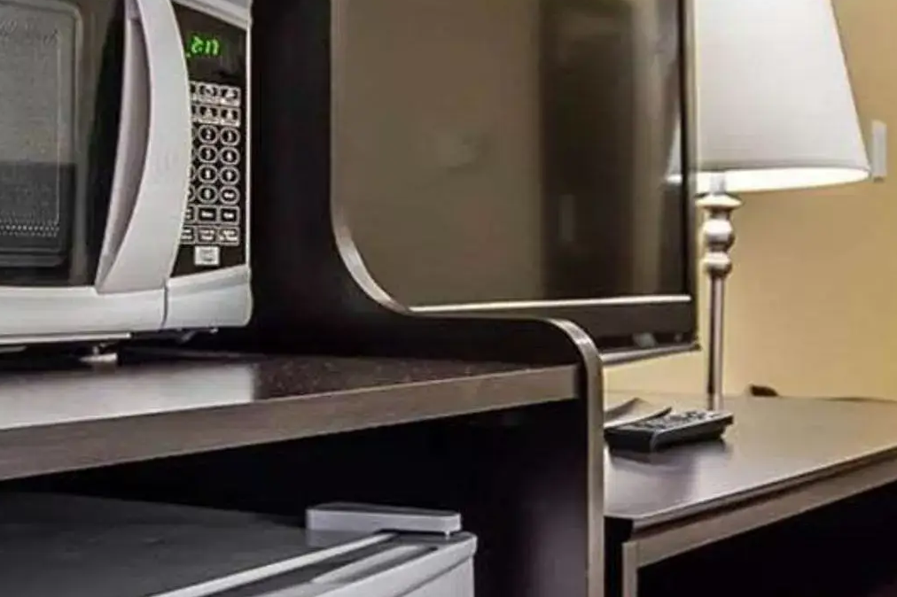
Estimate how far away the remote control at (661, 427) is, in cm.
152.9
